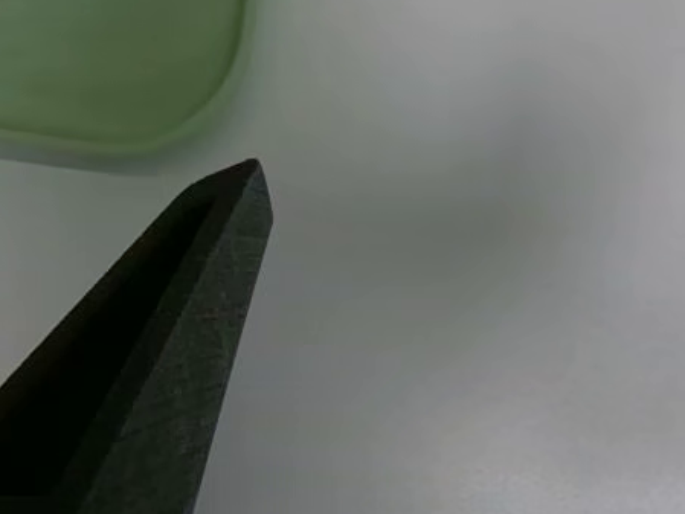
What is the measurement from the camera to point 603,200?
267 millimetres

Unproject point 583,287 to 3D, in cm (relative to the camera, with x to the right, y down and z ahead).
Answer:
(6.6, 0.8, 26.5)

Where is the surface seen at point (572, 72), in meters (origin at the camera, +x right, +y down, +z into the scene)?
(0.065, -0.052, 0.271)

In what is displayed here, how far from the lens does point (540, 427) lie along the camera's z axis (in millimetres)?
262

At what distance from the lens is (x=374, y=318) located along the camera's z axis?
269 millimetres

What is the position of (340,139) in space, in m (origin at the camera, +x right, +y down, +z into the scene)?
(0.001, -0.032, 0.275)

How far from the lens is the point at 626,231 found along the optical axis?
265 millimetres

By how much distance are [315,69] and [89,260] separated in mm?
77

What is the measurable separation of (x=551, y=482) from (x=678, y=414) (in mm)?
39

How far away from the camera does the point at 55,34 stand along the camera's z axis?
0.931 ft

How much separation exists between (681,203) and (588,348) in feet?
0.16

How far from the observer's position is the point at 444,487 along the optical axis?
0.26 meters

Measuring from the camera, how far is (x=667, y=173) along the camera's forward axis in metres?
0.27

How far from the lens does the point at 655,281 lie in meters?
0.26

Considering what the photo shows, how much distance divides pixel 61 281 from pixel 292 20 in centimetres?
9.2

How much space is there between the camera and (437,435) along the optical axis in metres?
0.27
